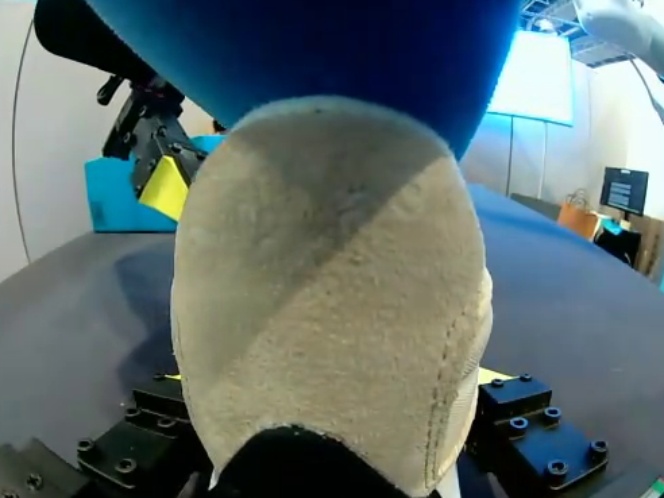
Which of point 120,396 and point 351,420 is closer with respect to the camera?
point 351,420

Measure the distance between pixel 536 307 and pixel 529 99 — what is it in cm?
187.1

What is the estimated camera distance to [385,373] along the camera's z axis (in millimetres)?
45

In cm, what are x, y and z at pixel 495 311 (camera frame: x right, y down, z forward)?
(12.9, 4.9, 19.6)

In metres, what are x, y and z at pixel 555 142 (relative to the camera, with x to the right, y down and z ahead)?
(1.545, -0.758, 1.437)

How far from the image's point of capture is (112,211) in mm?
398

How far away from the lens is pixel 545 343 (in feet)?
0.495

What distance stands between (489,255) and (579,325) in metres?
0.156

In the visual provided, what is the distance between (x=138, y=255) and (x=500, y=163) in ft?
7.381

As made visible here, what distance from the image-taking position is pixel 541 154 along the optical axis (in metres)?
1.530

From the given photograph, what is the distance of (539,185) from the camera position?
5.303 ft

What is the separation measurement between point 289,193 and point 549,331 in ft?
0.715

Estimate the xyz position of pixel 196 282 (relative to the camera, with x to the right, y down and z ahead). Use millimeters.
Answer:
(-26, 6, 51)

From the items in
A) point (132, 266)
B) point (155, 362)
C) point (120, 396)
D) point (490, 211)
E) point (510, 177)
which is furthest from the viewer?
point (510, 177)

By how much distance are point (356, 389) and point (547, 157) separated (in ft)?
7.226

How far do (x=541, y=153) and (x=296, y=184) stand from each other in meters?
2.196

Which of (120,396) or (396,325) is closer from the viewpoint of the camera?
(396,325)

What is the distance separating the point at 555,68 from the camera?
1124 millimetres

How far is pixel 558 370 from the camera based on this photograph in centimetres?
12.5

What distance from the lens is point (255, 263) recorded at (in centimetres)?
4.8

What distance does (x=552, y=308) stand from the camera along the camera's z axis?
190mm

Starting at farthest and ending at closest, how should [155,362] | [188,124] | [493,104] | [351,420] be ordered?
[188,124]
[493,104]
[155,362]
[351,420]
